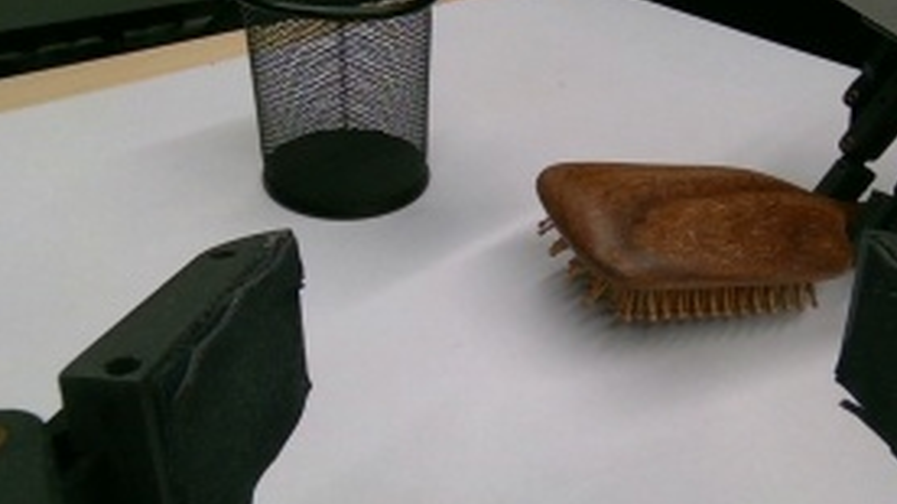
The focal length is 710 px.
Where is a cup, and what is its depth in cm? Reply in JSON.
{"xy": [336, 177], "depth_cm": 32.1}
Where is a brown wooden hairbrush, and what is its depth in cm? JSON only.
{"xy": [700, 242], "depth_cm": 27.7}
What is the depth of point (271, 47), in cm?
28.7
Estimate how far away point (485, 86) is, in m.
0.47
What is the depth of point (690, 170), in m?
0.31
